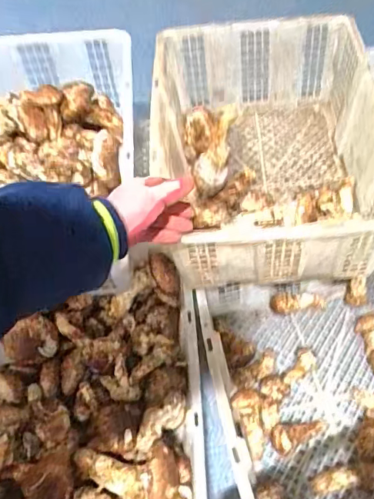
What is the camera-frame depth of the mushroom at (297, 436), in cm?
74.4
